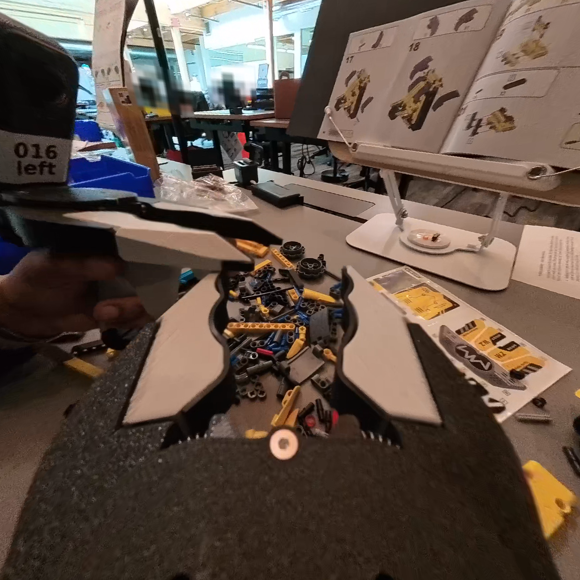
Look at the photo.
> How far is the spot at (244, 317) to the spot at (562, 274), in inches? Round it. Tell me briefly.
About 17 inches.
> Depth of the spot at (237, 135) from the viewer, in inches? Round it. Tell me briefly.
Somewhere near 136 inches.
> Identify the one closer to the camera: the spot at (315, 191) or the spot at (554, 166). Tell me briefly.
Looks like the spot at (554, 166).
